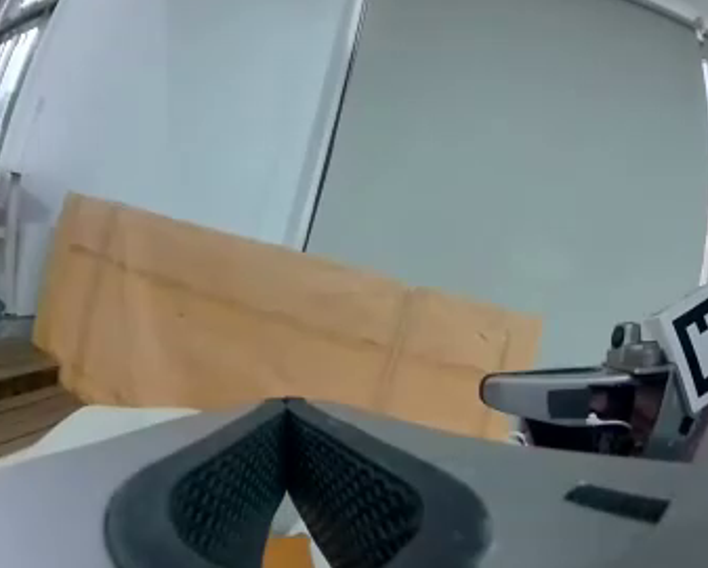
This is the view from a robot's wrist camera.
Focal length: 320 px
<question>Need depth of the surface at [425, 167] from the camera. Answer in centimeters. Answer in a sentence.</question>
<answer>The surface at [425, 167] sits 116.7 cm from the camera.</answer>
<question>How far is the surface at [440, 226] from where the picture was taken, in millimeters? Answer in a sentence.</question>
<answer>Relative to the camera, the surface at [440, 226] sits at a depth of 1175 mm.</answer>
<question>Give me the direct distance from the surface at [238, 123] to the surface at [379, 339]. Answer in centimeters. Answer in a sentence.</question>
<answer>The Euclidean distance from the surface at [238, 123] to the surface at [379, 339] measures 92.8 cm.</answer>
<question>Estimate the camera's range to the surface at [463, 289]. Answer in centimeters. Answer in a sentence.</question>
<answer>The surface at [463, 289] sits 117.7 cm from the camera.</answer>
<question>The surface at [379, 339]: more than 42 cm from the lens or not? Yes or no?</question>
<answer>yes</answer>
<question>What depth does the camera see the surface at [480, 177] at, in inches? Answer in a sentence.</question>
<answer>From where the picture was taken, the surface at [480, 177] is about 45.2 in away.</answer>
